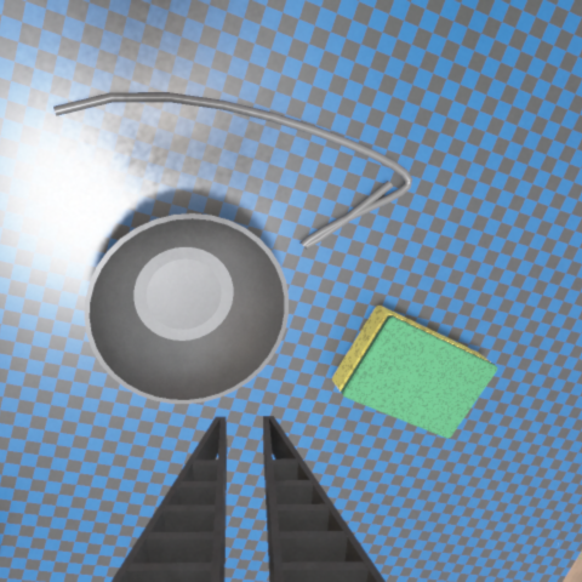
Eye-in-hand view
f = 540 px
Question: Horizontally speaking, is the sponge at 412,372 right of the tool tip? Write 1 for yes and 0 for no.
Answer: 1

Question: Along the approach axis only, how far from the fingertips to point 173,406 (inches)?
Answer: 8.1 inches.

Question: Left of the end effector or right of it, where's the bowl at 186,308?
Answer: Left.

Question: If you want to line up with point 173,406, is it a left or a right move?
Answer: Left.

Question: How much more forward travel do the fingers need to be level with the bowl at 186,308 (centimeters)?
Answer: 21.4 centimeters.

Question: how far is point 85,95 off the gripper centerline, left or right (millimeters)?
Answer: Left: 93 millimeters.

